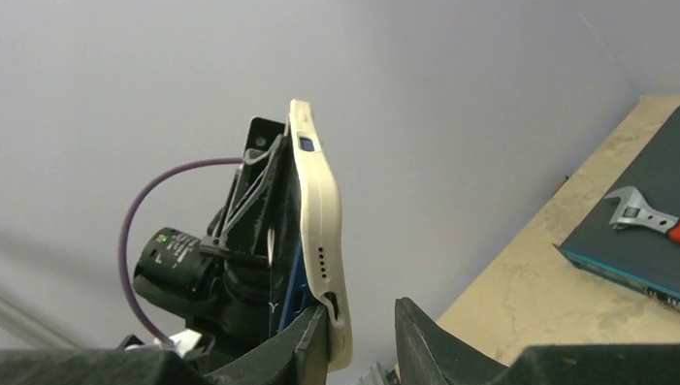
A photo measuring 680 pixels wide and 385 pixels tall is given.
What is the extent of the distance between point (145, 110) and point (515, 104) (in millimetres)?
638

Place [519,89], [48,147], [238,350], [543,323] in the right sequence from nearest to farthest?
[238,350]
[543,323]
[48,147]
[519,89]

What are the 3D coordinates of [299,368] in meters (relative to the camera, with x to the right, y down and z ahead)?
(-0.007, 0.032, 0.077)

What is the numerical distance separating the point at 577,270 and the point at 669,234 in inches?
6.42

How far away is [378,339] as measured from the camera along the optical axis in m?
0.813

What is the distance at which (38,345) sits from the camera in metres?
0.718

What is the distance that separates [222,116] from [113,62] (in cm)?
17.9

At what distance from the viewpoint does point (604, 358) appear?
32 mm

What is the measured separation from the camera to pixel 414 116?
743mm

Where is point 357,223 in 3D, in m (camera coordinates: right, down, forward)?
(0.033, 0.057, 0.766)

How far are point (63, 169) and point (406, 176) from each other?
0.565 metres

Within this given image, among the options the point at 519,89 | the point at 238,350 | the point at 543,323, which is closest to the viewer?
the point at 238,350

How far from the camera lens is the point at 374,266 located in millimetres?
784

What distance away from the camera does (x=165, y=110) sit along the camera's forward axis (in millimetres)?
698

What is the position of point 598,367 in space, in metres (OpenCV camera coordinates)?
(0.020, 0.014, 0.031)

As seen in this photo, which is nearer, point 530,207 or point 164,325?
point 164,325

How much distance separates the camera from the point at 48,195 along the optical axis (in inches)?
27.67

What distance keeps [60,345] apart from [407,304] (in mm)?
809

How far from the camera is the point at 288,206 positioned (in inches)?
9.00

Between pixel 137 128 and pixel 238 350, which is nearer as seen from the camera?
pixel 238 350

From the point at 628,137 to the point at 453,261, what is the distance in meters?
0.385

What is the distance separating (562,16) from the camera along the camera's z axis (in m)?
0.736

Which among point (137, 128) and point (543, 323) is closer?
point (543, 323)
